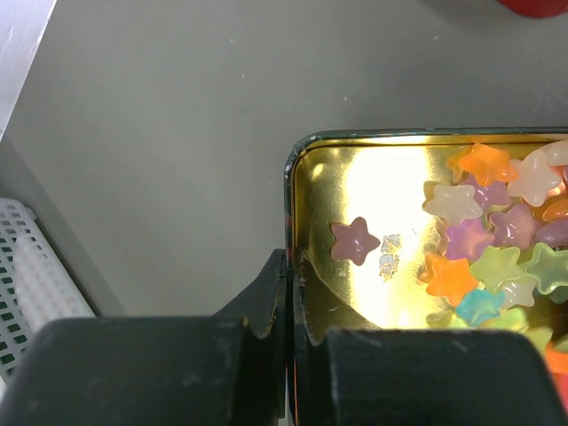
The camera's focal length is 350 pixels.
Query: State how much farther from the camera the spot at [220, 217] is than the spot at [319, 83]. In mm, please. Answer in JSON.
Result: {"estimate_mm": 47}
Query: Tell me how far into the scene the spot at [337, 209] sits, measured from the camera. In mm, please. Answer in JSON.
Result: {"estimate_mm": 149}
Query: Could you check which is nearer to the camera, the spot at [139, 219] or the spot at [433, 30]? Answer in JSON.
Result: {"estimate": "spot at [433, 30]"}
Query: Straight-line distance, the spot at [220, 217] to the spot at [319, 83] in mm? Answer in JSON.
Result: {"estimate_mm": 117}
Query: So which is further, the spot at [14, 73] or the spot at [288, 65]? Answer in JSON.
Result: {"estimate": "spot at [14, 73]"}
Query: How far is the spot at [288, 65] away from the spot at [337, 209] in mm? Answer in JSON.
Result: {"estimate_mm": 115}
